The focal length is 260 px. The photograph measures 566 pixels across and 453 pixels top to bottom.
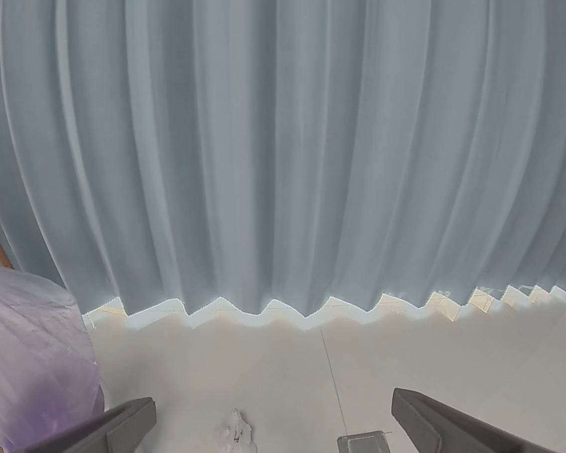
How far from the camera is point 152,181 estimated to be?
0.660 meters

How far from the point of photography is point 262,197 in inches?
26.50

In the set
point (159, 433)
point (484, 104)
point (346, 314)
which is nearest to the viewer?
point (159, 433)

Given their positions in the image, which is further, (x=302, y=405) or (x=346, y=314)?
(x=346, y=314)

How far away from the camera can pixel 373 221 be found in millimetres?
730

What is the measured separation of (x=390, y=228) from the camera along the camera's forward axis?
704 mm

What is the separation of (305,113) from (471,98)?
1.471ft

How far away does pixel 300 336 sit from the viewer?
0.755 m

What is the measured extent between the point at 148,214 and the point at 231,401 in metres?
0.579

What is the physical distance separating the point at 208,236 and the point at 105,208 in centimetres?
30.8

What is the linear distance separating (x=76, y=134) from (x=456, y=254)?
3.799 ft

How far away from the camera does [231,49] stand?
20.08 inches

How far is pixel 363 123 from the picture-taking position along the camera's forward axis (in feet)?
2.115

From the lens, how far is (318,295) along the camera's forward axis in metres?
0.803

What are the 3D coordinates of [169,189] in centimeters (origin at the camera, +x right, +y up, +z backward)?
(-28.2, 9.8, -62.0)

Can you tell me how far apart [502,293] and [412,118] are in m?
0.839

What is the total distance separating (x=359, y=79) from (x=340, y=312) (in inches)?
28.15

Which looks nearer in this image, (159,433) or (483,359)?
(159,433)

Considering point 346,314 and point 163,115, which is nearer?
point 163,115

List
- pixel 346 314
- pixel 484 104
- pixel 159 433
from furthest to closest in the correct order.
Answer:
pixel 346 314 → pixel 484 104 → pixel 159 433

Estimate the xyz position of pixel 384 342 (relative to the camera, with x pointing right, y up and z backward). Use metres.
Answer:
(0.326, -0.358, -0.729)

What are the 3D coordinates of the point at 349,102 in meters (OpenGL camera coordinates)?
(0.162, 0.306, -0.608)

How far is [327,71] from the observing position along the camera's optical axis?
532 millimetres
